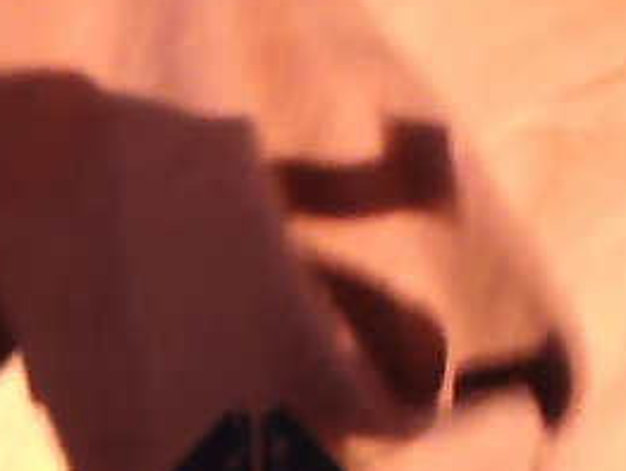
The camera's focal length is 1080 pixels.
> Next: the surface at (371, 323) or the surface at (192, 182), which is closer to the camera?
surface at (192, 182)
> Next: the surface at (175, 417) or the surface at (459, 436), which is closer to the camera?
surface at (175, 417)
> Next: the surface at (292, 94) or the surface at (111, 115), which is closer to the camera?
surface at (111, 115)
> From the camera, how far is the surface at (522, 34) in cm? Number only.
22.3
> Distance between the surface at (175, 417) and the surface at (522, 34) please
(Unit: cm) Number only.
10.9
